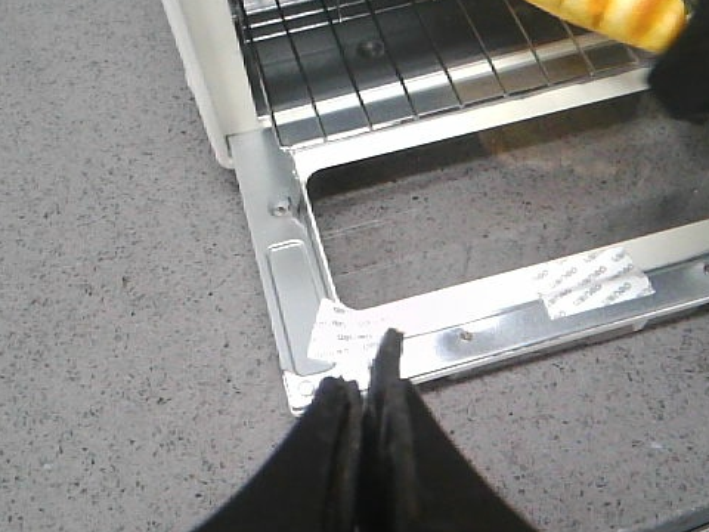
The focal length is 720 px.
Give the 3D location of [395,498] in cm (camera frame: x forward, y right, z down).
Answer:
(8.6, 0.5, 2.8)

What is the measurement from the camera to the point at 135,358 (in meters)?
0.365

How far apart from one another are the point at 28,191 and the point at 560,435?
0.326 m

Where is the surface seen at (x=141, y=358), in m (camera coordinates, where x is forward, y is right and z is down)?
(0.365, -0.106, 0.046)

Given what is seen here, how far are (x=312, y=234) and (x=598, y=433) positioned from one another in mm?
162

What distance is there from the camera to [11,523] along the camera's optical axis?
0.324m

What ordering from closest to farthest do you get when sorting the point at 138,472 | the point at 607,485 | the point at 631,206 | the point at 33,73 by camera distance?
the point at 607,485
the point at 138,472
the point at 631,206
the point at 33,73

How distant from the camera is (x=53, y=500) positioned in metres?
0.329

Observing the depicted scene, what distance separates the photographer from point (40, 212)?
0.423 metres

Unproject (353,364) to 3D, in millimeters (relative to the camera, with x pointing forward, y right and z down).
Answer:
(314, 0, 43)

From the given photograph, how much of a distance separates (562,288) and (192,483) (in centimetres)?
18.8

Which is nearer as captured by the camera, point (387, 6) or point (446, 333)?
point (446, 333)

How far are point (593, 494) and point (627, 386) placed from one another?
5.5 cm

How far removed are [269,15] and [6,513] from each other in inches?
11.70

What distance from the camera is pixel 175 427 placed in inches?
13.50

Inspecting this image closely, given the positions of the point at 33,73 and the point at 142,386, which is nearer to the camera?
the point at 142,386

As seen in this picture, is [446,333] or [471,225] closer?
[446,333]

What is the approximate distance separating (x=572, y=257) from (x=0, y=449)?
28.1 centimetres

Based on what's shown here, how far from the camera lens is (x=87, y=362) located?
0.366 meters

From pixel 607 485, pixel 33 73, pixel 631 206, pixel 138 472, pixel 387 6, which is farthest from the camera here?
pixel 33 73

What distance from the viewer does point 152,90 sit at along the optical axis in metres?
0.474

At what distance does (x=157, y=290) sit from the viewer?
1.270 feet

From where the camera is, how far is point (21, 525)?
32.4 centimetres
